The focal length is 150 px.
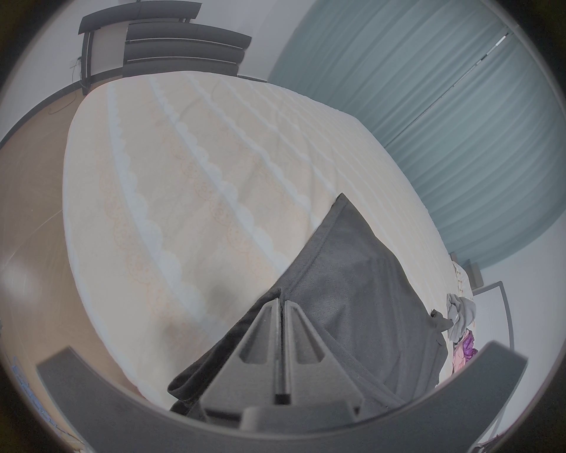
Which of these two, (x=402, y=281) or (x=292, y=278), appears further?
(x=402, y=281)

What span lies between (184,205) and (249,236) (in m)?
0.063

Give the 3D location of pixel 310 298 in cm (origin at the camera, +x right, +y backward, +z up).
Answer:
(2.4, -12.5, -6.3)

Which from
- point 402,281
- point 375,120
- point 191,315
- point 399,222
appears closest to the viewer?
point 191,315

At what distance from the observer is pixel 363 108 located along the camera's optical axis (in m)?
1.110

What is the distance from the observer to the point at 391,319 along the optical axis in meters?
0.174

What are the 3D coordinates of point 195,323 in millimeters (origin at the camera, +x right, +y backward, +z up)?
(-61, -87, -68)

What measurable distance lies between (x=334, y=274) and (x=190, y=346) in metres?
0.142

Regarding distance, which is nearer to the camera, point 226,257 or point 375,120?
point 226,257

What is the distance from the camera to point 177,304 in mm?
86

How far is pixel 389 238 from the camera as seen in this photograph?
0.913ft

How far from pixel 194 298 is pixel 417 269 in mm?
470

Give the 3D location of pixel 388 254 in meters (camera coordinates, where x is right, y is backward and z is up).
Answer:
(0.177, -0.224, -0.047)

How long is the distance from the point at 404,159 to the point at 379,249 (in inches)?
57.02

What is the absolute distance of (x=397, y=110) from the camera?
0.929 meters

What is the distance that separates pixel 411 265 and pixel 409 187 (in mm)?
752

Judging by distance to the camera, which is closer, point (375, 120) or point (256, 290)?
point (256, 290)

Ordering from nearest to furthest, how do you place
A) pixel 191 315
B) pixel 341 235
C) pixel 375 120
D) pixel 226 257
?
pixel 191 315 → pixel 226 257 → pixel 341 235 → pixel 375 120

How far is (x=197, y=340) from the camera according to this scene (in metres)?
0.083

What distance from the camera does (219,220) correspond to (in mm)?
128

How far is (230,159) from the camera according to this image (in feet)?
0.537

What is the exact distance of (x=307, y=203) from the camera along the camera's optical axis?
0.191 meters

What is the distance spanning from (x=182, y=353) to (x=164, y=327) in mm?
21
